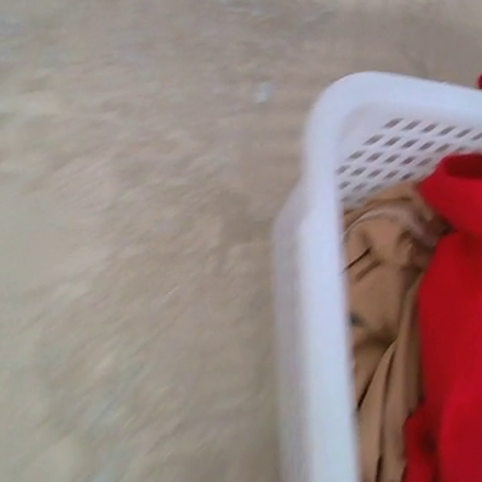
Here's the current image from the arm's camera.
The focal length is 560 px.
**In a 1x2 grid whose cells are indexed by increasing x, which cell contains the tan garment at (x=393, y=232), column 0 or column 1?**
Column 1

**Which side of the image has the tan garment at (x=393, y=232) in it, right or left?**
Right

